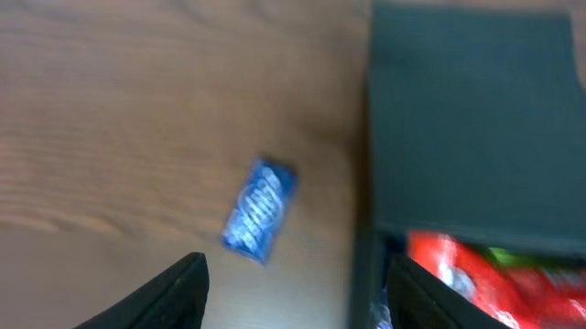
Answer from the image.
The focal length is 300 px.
Side offset from my fingertips to the blue Cadbury Dairy Milk bar? Reply in plain English.
Answer:
My estimate is 0.032 meters to the left.
How far does the hand have to reach forward to get level with the blue Cadbury Dairy Milk bar? Reply in plain English.
Answer:
Around 0.126 meters to go.
